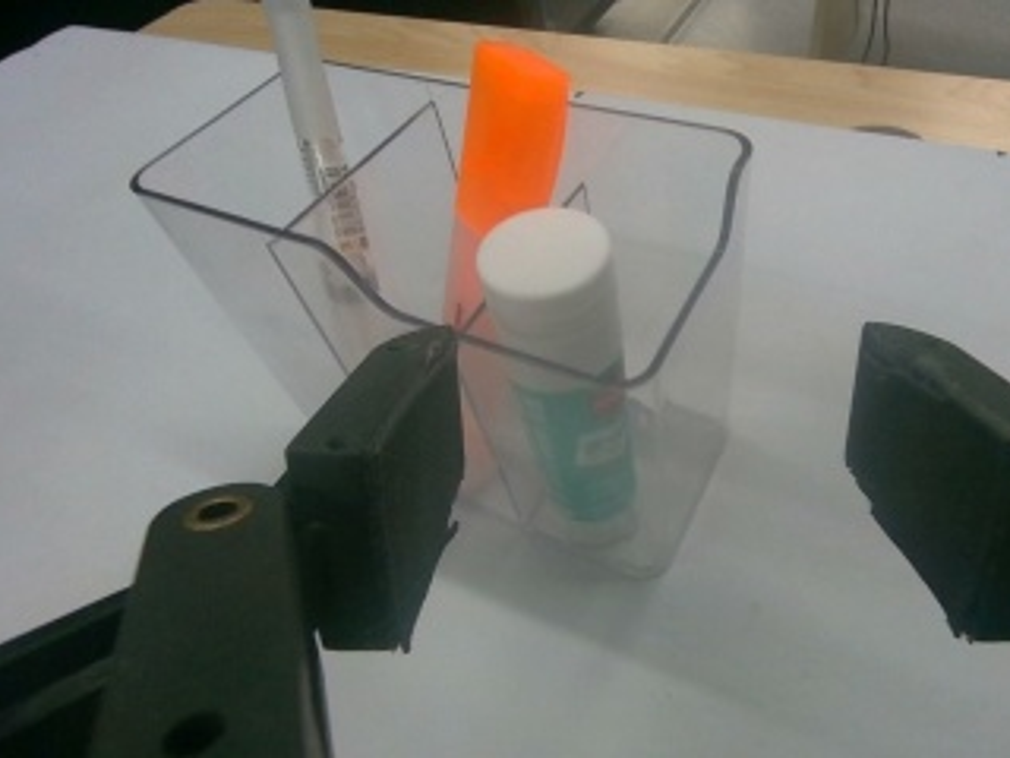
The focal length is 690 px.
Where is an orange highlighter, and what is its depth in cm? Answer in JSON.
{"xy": [519, 83], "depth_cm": 13.8}
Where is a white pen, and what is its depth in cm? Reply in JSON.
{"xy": [323, 127], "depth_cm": 17.9}
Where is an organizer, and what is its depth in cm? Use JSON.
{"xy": [651, 168], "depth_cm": 15.9}
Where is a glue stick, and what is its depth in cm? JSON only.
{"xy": [547, 263], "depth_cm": 12.7}
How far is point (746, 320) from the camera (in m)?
0.25
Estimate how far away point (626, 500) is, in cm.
16.2
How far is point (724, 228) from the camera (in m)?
0.14
